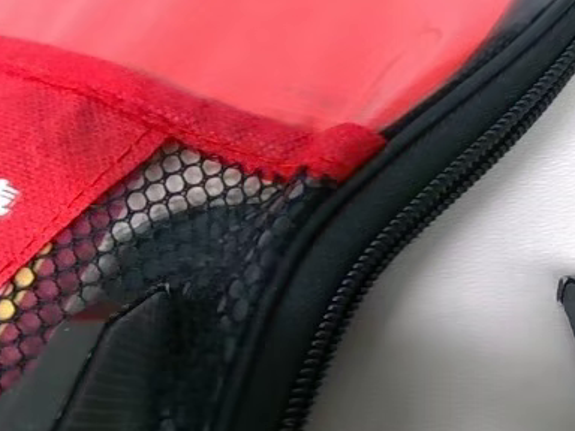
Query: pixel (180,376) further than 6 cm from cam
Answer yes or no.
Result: yes
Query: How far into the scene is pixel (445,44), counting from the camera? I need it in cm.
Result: around 11 cm
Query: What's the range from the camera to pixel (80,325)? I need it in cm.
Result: around 8 cm
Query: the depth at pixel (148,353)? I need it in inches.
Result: around 3 in
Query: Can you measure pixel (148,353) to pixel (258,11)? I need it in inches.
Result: around 3 in
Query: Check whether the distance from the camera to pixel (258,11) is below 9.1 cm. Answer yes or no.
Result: no
